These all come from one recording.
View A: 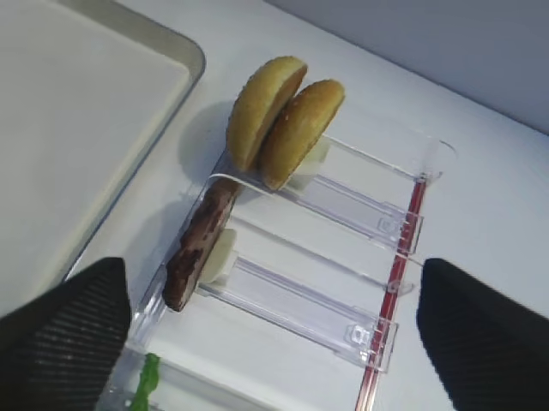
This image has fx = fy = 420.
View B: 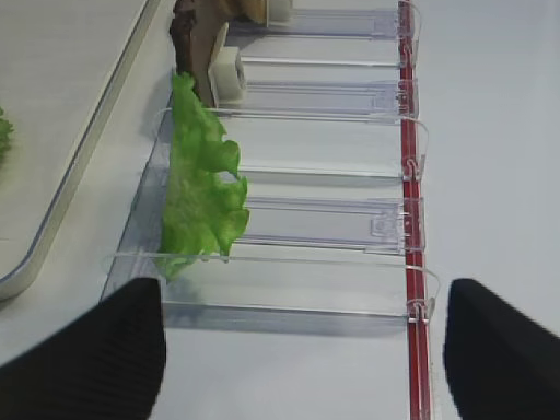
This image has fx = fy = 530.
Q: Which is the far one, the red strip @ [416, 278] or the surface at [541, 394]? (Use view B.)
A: Out of the red strip @ [416, 278] and the surface at [541, 394], the one further from the camera is the red strip @ [416, 278].
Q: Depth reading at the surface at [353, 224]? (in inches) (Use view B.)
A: The distance from the camera to the surface at [353, 224] comes out to 13.5 inches.
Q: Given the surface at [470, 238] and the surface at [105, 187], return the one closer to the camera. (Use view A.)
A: From the camera's viewpoint, the closer of the surface at [470, 238] and the surface at [105, 187] is the surface at [105, 187].
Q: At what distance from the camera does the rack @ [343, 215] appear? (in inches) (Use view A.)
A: The z-distance from the camera to the rack @ [343, 215] is 14.4 inches.
